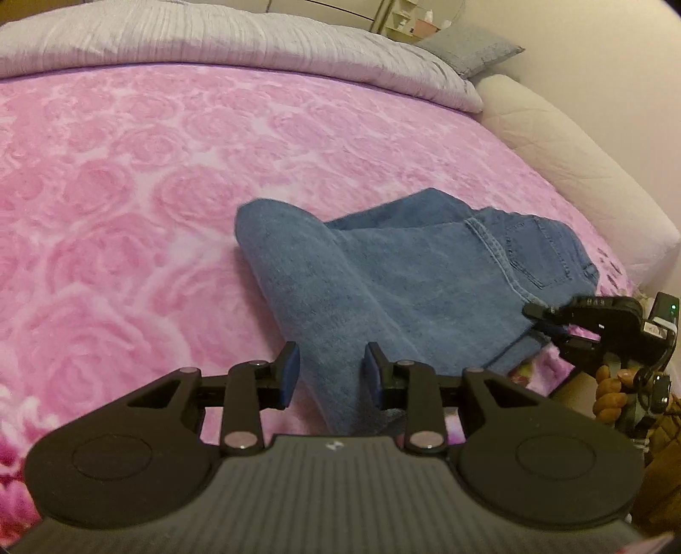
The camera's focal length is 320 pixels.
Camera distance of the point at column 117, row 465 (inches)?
1.7 inches.
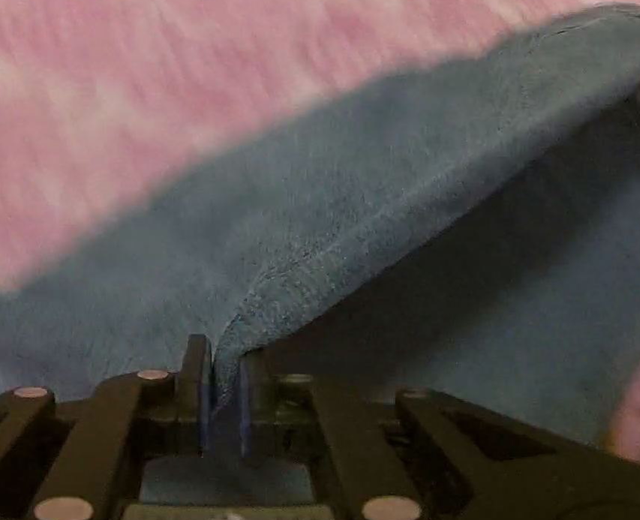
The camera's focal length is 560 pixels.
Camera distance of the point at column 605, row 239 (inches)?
14.2 inches.
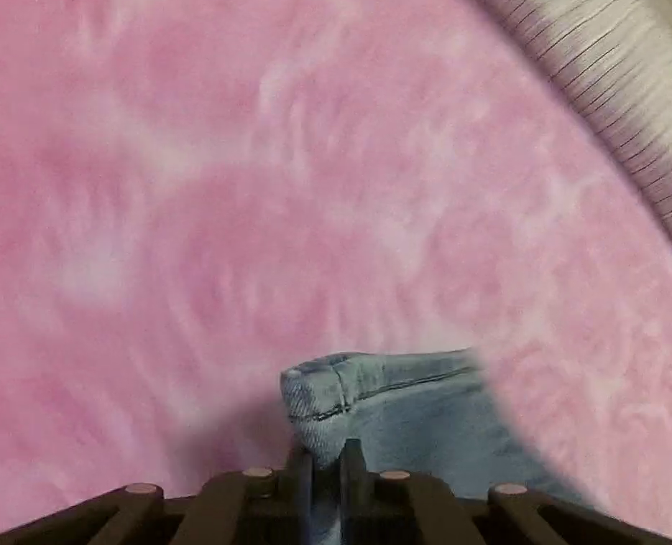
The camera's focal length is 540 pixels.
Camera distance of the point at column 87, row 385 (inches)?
6.3 inches.
